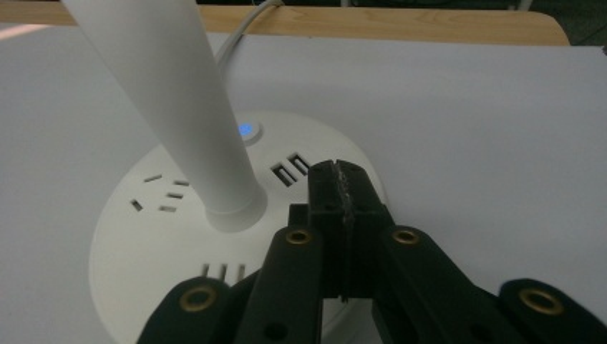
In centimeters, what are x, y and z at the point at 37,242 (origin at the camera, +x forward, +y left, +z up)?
(15.7, 13.5, -3.6)

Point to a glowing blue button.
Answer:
[245,129]

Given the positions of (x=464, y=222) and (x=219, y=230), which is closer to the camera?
(x=219, y=230)

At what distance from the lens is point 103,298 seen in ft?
0.34

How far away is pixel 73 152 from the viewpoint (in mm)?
196

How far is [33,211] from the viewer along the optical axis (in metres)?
0.17

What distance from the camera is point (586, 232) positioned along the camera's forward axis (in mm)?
134

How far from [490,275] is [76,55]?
34.9cm

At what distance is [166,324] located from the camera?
0.05 meters

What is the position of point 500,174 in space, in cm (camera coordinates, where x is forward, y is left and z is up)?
(15.6, -10.0, -0.1)

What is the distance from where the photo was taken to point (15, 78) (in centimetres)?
26.1

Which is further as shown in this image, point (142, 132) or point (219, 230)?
point (142, 132)

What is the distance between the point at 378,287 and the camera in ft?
0.25

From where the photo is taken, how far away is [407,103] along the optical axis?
19.5 cm

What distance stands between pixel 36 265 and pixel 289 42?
8.63 inches

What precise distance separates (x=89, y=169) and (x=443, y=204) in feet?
0.66

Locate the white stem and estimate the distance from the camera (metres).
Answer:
[172, 108], 0.071 metres

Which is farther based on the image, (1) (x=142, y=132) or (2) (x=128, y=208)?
(1) (x=142, y=132)

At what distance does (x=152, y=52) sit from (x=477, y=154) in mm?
162
